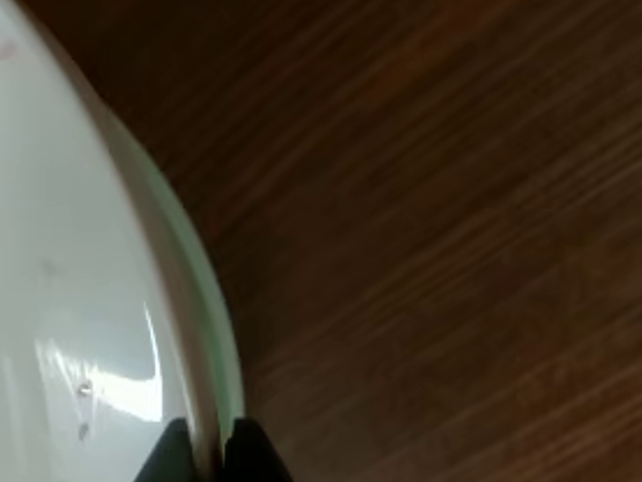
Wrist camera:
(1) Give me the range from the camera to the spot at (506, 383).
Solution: The camera is 17.3 cm from the spot at (506, 383).
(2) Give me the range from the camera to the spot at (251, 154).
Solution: The camera is 16.7 cm from the spot at (251, 154).
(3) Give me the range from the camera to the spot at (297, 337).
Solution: The camera is 17.5 cm from the spot at (297, 337).
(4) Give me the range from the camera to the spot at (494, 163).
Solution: The camera is 16.3 cm from the spot at (494, 163).
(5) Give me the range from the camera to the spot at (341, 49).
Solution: The camera is 16.1 cm from the spot at (341, 49).
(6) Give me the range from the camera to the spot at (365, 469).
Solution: The camera is 18.0 cm from the spot at (365, 469).
